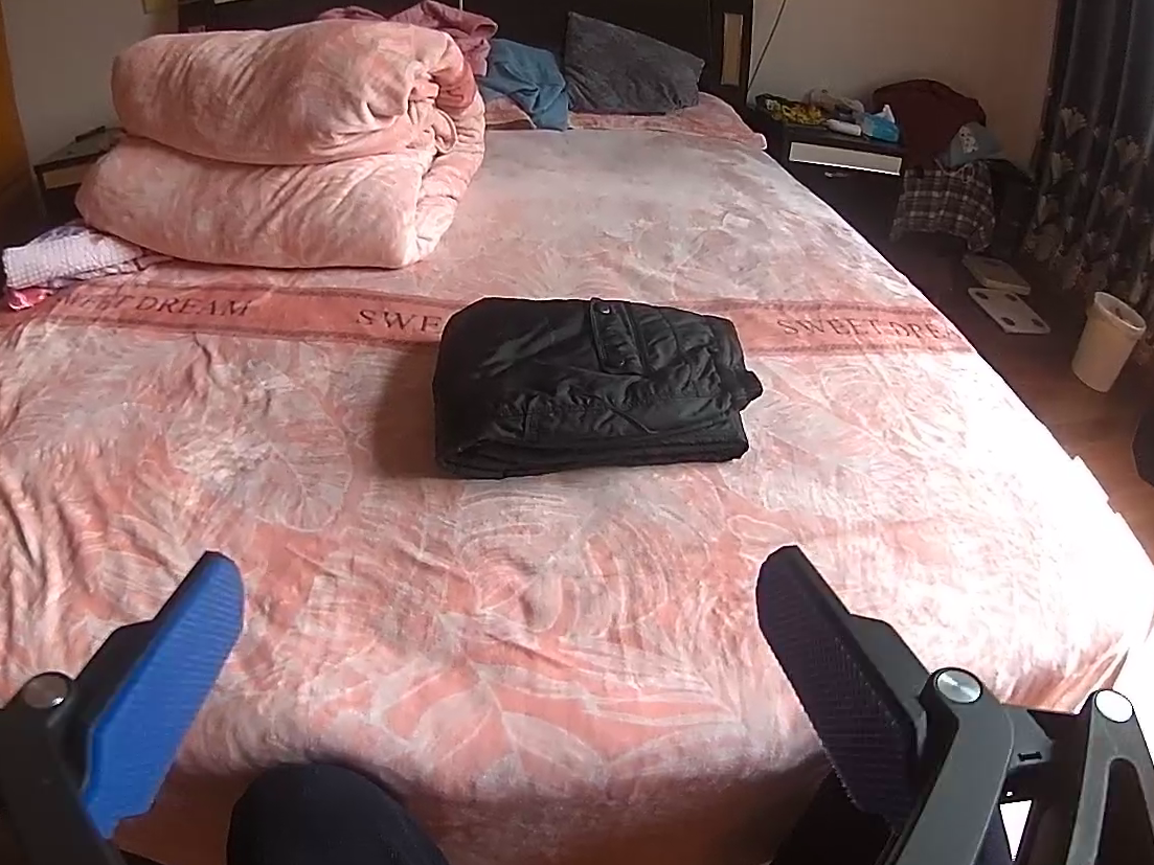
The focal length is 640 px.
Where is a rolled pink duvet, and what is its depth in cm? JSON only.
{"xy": [292, 144], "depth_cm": 89.8}
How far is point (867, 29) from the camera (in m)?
1.851
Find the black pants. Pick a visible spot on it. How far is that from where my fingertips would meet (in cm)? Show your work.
Where the fingertips would meet: pixel (498, 536), depth ~ 13.1 cm
Black pants: pixel (592, 385), depth ~ 60.9 cm
Ahead = object depth - fingertip depth = 60.9 - 13.1 = 47.8 cm
Right of the fingertips ~ 8.9 cm
Down from the fingertips ~ -1.9 cm
Total distance = sqrt(ahead**2 + right**2 + down**2) = sqrt(47.8**2 + 8.9**2 + (-1.9)**2) = 48.7 cm
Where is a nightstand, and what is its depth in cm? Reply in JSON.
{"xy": [836, 144], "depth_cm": 178.3}
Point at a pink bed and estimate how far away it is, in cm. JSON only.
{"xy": [250, 495], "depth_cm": 59.0}
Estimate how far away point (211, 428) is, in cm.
66.8
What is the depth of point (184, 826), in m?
0.380
